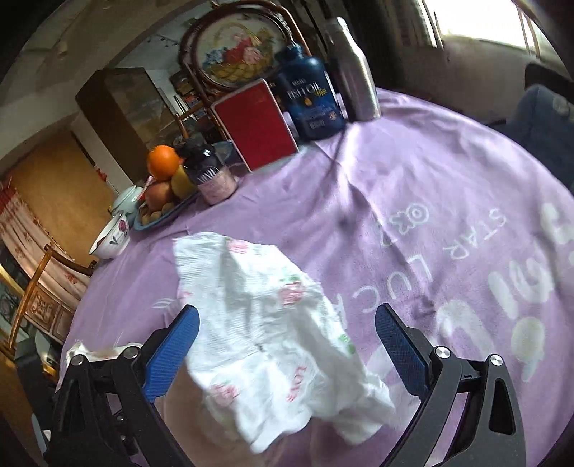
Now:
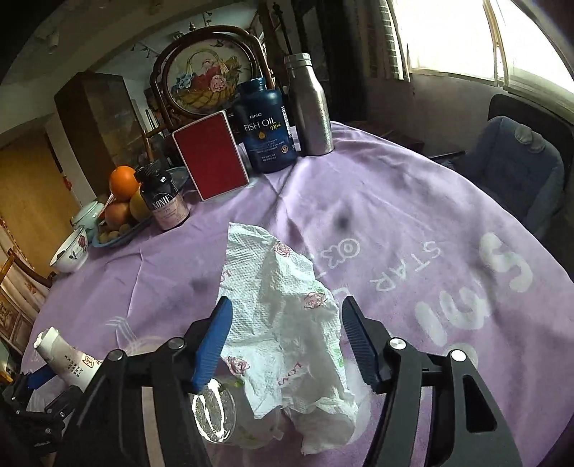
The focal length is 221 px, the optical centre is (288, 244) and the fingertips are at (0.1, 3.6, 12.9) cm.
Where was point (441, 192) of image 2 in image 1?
[498, 158]
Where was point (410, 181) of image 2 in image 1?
[466, 147]
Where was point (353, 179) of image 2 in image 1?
[410, 144]
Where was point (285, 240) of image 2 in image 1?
[349, 206]
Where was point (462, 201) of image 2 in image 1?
[519, 168]
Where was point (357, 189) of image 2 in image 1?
[416, 154]
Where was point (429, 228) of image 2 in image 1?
[492, 195]
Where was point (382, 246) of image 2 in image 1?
[450, 212]
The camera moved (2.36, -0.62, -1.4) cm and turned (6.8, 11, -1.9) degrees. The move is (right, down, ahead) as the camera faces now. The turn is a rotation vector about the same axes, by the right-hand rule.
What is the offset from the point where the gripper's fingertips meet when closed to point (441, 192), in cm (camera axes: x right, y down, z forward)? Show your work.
Same point in image 1: (498, 158)
Lens distortion: too large to triangulate
Estimated depth: about 22.6 cm
Right of the camera: about 19.5 cm
Down from the camera: about -6.7 cm
From the fingertips = (right, down, depth) - fingertips = (19.5, -6.7, 22.6) - (0.1, 3.6, 12.9) = (19.4, -10.3, 9.7) cm
Between the fingers? no
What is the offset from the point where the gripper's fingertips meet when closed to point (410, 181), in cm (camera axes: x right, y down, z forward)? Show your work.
Same point in image 1: (466, 147)
Lens distortion: too large to triangulate
Estimated depth: about 26.1 cm
Right of the camera: about 16.7 cm
Down from the camera: about -8.6 cm
From the fingertips = (right, down, depth) - fingertips = (16.7, -8.6, 26.1) - (0.1, 3.6, 12.9) = (16.6, -12.2, 13.2) cm
Between the fingers? no
